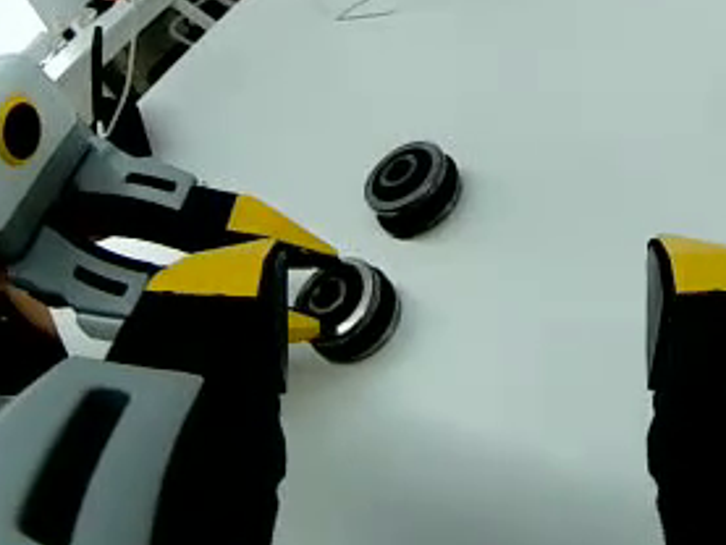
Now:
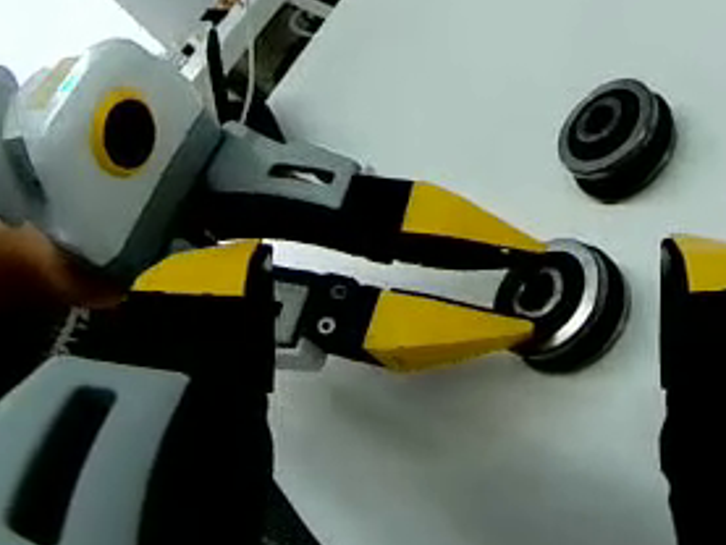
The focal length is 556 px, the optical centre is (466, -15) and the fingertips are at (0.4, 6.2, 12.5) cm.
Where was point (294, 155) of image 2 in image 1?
[146, 167]
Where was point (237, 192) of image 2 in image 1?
[97, 192]
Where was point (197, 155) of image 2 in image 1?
[69, 160]
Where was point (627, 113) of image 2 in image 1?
[421, 169]
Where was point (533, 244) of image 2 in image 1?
[327, 256]
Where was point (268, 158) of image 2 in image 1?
[124, 168]
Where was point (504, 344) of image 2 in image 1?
[307, 335]
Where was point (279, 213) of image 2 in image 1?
[129, 211]
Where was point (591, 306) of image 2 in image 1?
[364, 312]
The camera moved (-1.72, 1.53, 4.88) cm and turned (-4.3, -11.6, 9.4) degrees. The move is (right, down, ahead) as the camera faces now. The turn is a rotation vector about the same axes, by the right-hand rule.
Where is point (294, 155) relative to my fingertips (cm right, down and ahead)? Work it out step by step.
In image 1: (146, 167)
Lens distortion: too large to triangulate
Depth by eye ≈ 18.8 cm
Right of the camera ≈ -6.2 cm
Down from the camera ≈ 6.2 cm
From the fingertips = (right, down, depth) − fingertips = (-6.2, 6.2, 18.8) − (0.4, 6.2, 12.5) = (-6.6, 0.0, 6.3) cm
Is that point where the fingertips would close? no
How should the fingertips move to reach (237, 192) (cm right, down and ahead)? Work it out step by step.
In image 1: (97, 192)
Lens distortion: too large to triangulate
Depth by eye ≈ 17.4 cm
Right of the camera ≈ -8.1 cm
Down from the camera ≈ 7.3 cm
From the fingertips = (right, down, depth) − fingertips = (-8.1, 7.3, 17.4) − (0.4, 6.2, 12.5) = (-8.5, 1.1, 4.9) cm
Is that point where the fingertips would close? no
